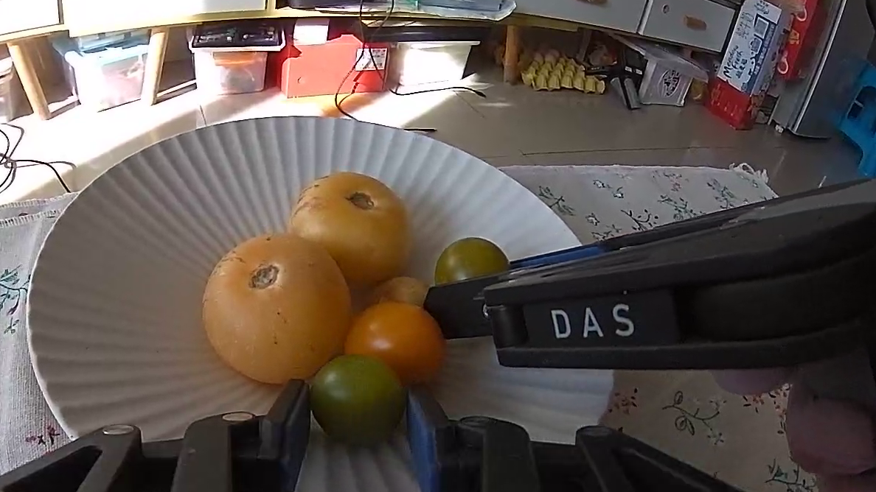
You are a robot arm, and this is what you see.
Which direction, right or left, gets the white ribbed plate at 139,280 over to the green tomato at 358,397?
Right
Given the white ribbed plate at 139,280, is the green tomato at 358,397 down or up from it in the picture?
Down
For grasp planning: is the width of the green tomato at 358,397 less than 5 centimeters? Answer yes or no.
Yes
